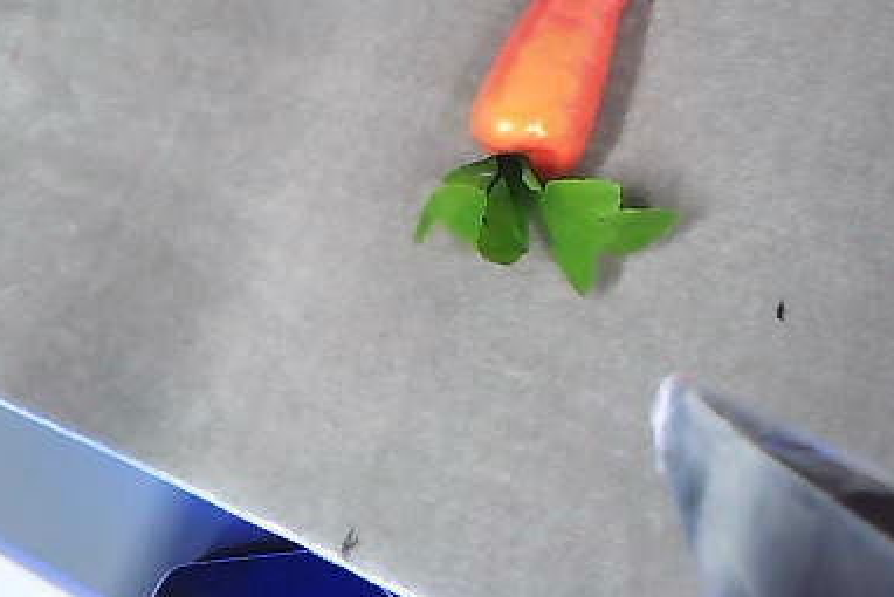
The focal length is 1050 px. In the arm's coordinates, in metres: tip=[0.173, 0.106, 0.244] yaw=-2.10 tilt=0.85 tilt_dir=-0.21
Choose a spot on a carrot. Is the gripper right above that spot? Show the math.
Carrot: at (565, 29)
Spot straight below the gripper: (546, 577)
Gap right in the image ≈ 0.027 m
Gap up in the image ≈ 0.178 m
Image right, in the arm's axes = (cos(yaw), sin(yaw)) = (cos(-2.10), sin(-2.10)) = (-0.505, -0.863)
Image up, in the arm's axes = (-sin(yaw), cos(yaw)) = (0.863, -0.505)
Move = gap right × image right + gap up × image up = 0.027 × (-0.505, -0.863) + 0.178 × (0.863, -0.505) = (0.140, -0.113) m
Goal = tip + move = (0.173, 0.106) + (0.140, -0.113) = (0.313, -0.007) m
Distance to move = √(0.140² + (-0.113)²) = 0.180 m
Lined up (within 0.02 m)? 0.180 ≥ 0.02, so no
